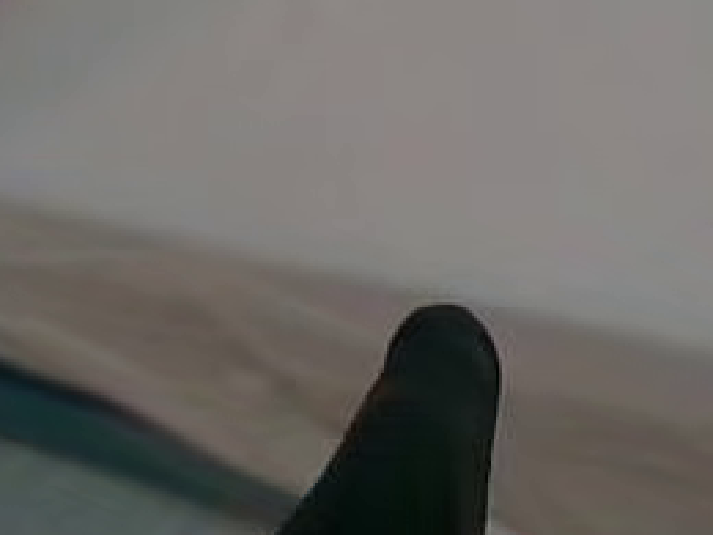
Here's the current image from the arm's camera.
Query: Which is further off, pixel <204, 248> or pixel <102, 333>?
Result: pixel <102, 333>
Query: How far are pixel <303, 105> and pixel <31, 231> from each other, in m? A rough figure will do. Number only.
Result: 0.12
Query: Can you estimate how far pixel <102, 333> is from pixel <135, 517>, in m? A rough figure will do. Number only.
Result: 0.44
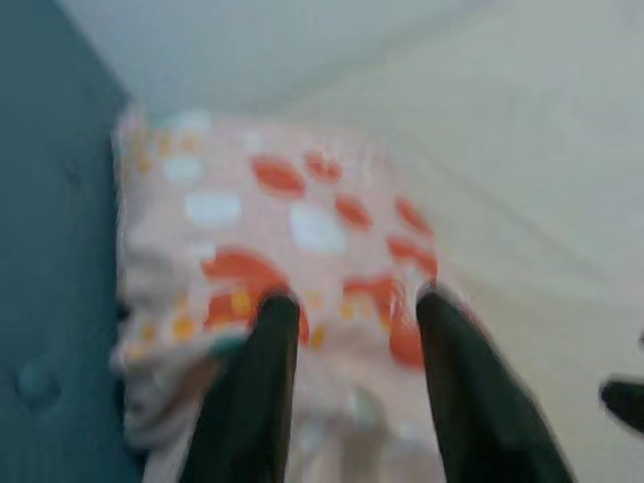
Query: Which is further off, pixel <177, 359> or pixel <337, 203>?
Result: pixel <337, 203>
Query: How far are pixel <115, 248> and pixel <571, 366> from each other, in m? A rough figure will do. Number only.
Result: 0.41
Query: Can you estimate how far pixel <354, 144> is from pixel <177, 359>, in m? A rough figure will do. Number only.
Result: 0.37
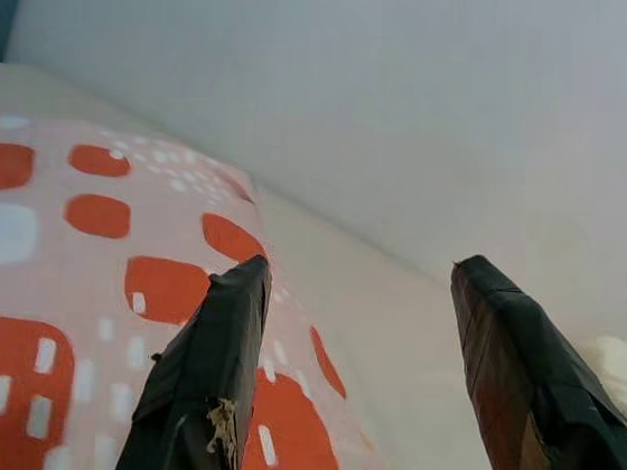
Query: Which is further off, pixel <168, 278> or pixel <542, 189>?
Result: pixel <542, 189>
Query: How far are pixel <260, 129> and pixel <66, 467> from each other, in m? A rough figure will do. Number only.
Result: 0.72
Query: Can you estimate how far pixel <168, 278> is from pixel <596, 187>, in m? A rough figure will do. Number only.
Result: 0.86
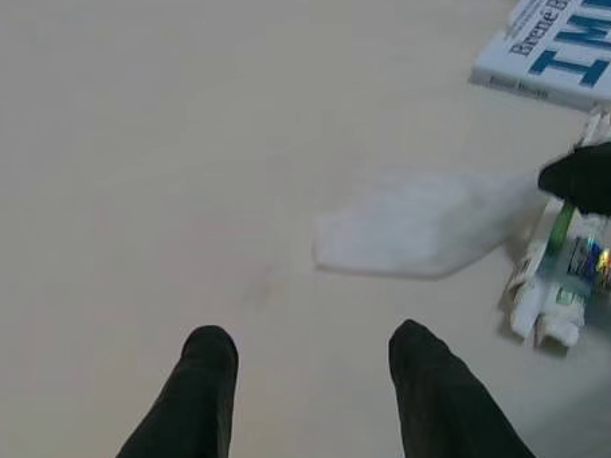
Query: Which is further off, pixel <462, 4> or pixel <398, 106>?
Result: pixel <462, 4>
Query: How far are pixel <540, 245> and pixel <398, 106> from each other, in m? A rough figure will do. Number only.
Result: 0.14
Query: Can you estimate how far pixel <49, 386> is from pixel <462, 4>, in m? A rough figure will do. Number only.
Result: 0.40
